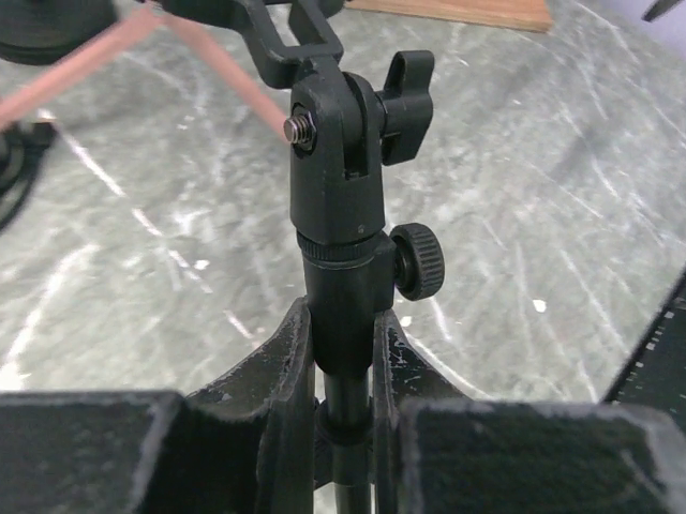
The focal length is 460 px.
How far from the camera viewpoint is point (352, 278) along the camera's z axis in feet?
0.38

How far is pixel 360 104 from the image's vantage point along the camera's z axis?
0.10 m

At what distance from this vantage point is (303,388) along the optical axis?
86 millimetres

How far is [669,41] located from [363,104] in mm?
650

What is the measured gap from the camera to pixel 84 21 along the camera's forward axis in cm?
38.1

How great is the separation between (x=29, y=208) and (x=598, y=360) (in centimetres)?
40.6

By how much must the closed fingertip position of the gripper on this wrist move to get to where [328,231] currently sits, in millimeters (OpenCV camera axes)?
(-6, -24, -41)

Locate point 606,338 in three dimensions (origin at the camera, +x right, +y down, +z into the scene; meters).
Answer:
(0.197, 0.061, 0.333)

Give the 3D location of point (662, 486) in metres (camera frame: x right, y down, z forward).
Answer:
(0.021, 0.015, 0.029)

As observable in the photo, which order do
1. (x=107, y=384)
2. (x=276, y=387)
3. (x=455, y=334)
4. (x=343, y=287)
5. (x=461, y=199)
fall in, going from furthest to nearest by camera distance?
(x=461, y=199), (x=455, y=334), (x=107, y=384), (x=343, y=287), (x=276, y=387)

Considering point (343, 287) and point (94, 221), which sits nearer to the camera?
point (343, 287)

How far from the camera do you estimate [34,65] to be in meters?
0.37

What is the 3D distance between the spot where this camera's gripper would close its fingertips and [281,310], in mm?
164

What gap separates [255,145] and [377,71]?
148 millimetres

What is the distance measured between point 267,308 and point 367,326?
0.19 meters

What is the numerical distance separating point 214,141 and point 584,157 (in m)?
0.33

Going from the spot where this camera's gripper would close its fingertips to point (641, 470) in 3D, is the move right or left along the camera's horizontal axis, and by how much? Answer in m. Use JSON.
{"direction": "right", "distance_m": 0.017}

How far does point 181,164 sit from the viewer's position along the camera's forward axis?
34.9cm

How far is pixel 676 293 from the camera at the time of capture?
0.36m

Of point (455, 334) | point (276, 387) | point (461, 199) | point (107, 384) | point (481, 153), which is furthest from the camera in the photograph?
point (481, 153)

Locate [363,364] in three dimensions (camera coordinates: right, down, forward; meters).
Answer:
(0.006, 0.029, 0.127)

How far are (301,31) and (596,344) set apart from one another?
1.028 ft

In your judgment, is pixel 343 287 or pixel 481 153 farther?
pixel 481 153

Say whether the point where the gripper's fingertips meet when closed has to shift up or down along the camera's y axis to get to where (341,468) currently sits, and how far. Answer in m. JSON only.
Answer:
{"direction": "down", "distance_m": 0.045}

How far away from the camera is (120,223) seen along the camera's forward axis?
319 millimetres

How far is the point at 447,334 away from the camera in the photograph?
0.32m

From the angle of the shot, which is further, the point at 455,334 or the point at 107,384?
the point at 455,334
